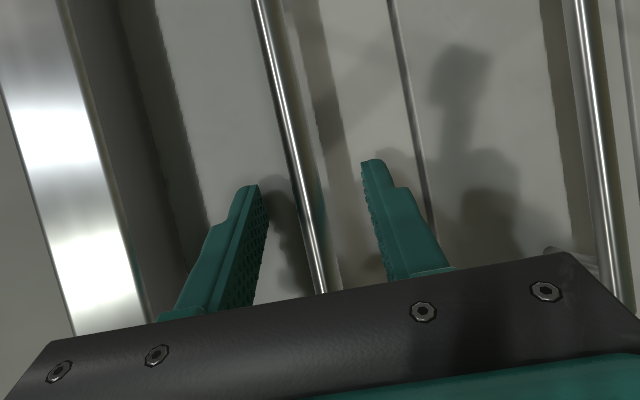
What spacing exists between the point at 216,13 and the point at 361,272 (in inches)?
5.96

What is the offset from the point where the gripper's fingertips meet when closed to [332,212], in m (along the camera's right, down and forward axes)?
(0.010, 0.011, 0.022)

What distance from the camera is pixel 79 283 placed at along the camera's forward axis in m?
0.122

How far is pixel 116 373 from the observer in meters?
0.061

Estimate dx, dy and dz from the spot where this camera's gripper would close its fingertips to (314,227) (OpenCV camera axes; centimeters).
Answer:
(0.1, 1.5, -2.4)

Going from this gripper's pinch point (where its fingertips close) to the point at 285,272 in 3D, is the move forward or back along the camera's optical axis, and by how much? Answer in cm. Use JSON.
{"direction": "forward", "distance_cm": 2.0}

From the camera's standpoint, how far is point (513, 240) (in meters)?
0.190

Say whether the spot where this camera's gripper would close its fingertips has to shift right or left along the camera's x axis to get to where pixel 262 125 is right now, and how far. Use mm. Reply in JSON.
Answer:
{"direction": "left", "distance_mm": 26}

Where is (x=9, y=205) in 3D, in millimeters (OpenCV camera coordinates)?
(-584, 10, 613)

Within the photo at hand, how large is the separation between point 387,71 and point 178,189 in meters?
0.124

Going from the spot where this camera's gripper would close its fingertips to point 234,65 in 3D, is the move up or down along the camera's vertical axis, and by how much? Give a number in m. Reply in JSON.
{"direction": "up", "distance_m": 0.063}

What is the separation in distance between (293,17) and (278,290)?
0.462 feet

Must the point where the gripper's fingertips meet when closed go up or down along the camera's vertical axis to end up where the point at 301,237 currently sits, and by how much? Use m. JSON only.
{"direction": "down", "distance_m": 0.024}

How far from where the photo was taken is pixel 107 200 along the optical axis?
0.399 ft

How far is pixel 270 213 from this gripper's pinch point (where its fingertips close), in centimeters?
3.0

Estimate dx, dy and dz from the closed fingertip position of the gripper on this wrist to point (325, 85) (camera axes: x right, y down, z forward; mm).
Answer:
(6, -55, 16)

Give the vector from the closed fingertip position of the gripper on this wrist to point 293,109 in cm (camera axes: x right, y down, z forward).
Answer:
(-0.7, -3.0, -2.8)

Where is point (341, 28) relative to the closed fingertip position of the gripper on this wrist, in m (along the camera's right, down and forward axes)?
(0.014, -0.084, 0.016)

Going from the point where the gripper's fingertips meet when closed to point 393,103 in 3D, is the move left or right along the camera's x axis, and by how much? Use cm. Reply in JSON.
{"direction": "right", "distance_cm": 4.3}

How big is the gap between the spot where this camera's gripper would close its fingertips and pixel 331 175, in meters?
0.024
